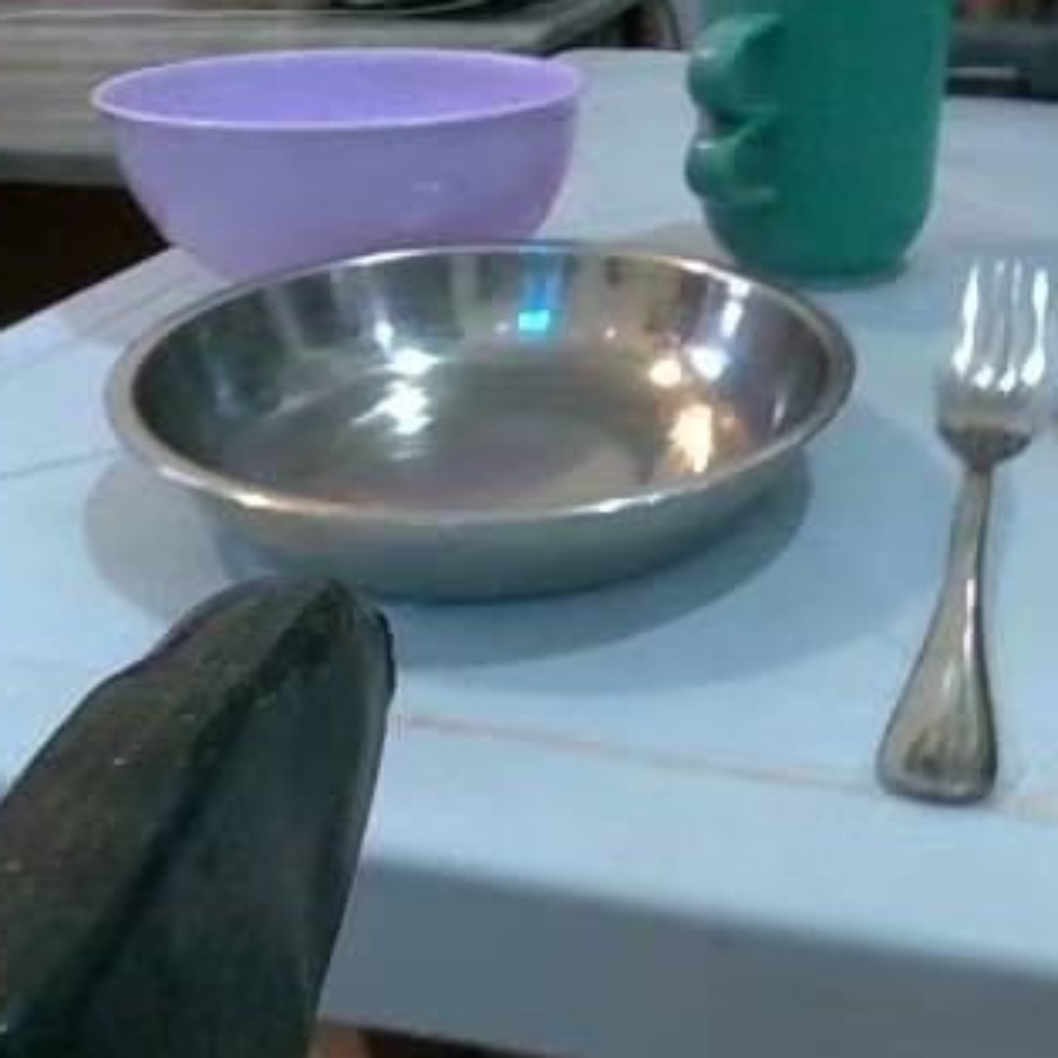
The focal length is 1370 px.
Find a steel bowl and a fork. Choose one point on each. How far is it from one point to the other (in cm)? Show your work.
Steel bowl: pixel (523, 419), depth ≈ 33.0 cm
Fork: pixel (935, 749), depth ≈ 22.5 cm
Difference across the image ≈ 10.4 cm
Depth difference = 33.0 − 22.5 = 10.5 cm
Distance = √(difference across the image² + depth difference²) = √(10.4² + 10.5²) = 14.8 cm
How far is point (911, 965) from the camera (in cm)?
19.2
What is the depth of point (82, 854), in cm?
6.3
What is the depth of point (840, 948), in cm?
19.4
